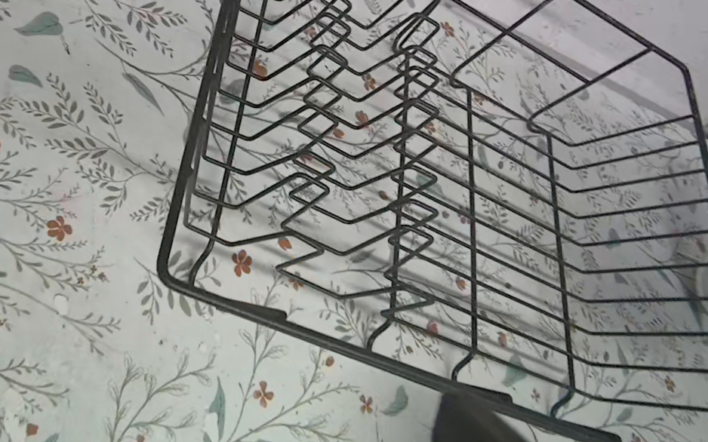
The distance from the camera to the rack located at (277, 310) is 37 centimetres.
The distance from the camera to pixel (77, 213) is 29 centimetres.
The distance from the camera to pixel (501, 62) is 62 centimetres.
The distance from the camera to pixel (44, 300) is 27 centimetres.
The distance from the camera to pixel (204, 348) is 33 centimetres.
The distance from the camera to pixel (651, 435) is 60 centimetres.
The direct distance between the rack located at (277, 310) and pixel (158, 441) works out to 11 centimetres.
